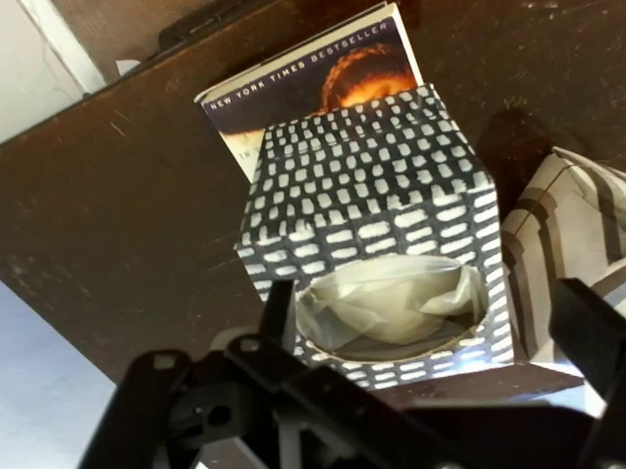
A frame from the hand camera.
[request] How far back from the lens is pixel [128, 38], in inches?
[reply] about 42.3 inches
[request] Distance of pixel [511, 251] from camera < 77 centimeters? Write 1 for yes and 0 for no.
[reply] 1
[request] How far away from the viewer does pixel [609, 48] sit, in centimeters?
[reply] about 32.6 centimeters
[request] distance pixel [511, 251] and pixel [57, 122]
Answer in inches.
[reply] about 14.4 inches
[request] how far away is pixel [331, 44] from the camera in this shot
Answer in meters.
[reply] about 0.281 meters
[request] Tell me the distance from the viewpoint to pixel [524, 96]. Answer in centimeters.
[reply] about 34.9 centimeters
